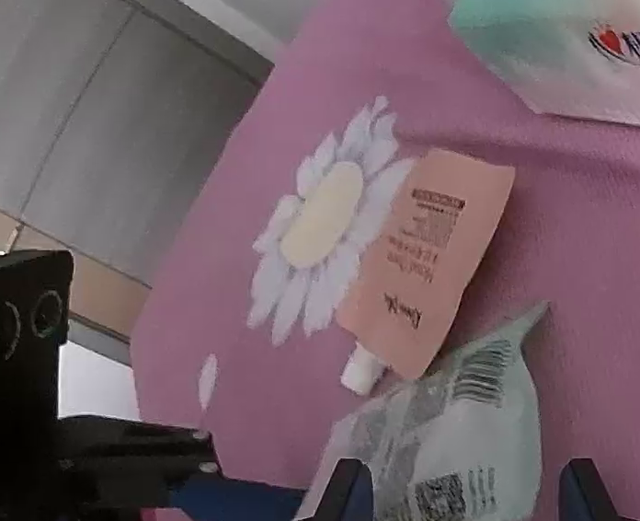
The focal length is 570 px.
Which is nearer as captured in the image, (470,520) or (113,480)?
(470,520)

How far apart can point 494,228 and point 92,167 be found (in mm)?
1388

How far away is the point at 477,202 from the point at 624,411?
7.9 centimetres

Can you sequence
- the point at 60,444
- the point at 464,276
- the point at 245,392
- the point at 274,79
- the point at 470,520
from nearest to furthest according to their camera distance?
the point at 470,520
the point at 464,276
the point at 60,444
the point at 245,392
the point at 274,79

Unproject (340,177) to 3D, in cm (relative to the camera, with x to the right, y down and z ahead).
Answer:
(1.0, -4.3, 29.1)

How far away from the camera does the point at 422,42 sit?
0.937 ft

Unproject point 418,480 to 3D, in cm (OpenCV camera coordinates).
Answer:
(2.1, 4.9, 11.8)

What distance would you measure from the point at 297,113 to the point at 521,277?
0.948 ft

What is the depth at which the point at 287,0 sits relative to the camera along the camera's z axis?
1117 millimetres

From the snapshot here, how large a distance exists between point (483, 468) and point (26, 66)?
1.49 m

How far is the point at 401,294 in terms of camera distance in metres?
0.18

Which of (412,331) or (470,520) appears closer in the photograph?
(470,520)

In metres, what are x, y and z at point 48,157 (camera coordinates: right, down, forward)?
(-0.703, -0.269, 1.312)

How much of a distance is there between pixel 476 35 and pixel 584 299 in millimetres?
80

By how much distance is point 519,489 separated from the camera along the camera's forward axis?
102mm

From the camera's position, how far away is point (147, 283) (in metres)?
1.50

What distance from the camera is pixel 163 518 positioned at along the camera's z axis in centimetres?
29.2

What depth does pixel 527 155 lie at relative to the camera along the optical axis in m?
0.17

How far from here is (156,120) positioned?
1395 mm

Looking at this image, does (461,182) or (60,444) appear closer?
(461,182)

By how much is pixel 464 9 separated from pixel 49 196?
4.605 feet

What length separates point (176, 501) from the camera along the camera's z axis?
0.618 ft

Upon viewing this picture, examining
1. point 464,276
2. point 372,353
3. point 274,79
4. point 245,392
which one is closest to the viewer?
point 464,276
